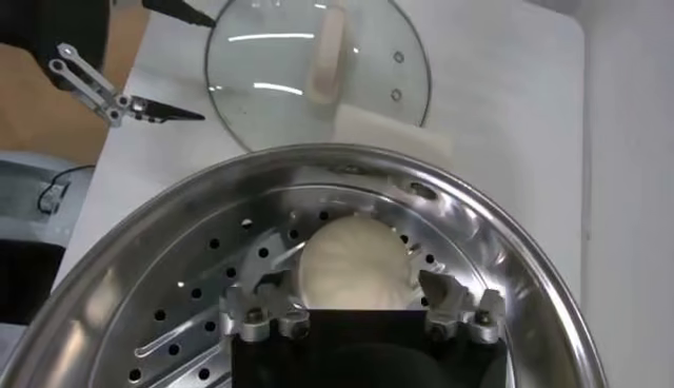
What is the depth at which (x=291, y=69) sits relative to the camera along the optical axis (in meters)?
0.420

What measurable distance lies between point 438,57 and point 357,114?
310mm

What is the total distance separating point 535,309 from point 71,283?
255 millimetres

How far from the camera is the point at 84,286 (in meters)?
0.192

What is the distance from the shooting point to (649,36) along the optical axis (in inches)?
16.89

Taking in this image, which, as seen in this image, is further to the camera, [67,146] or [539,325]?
[67,146]

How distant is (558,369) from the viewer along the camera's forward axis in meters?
0.192

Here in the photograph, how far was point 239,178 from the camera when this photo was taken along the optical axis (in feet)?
0.724

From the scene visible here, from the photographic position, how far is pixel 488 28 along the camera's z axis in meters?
0.491

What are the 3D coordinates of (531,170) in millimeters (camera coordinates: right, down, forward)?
(254, -34, 457)

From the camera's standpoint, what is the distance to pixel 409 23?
0.464 m

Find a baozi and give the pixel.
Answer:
[353,264]

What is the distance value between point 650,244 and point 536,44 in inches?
12.04

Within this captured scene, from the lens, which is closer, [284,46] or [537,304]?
[537,304]

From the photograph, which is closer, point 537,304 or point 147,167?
point 537,304

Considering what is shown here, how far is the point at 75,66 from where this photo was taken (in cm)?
25.5

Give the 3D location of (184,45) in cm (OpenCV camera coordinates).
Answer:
(-18.6, -17.8, 40.8)

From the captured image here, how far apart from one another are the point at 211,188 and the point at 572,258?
45.0 cm
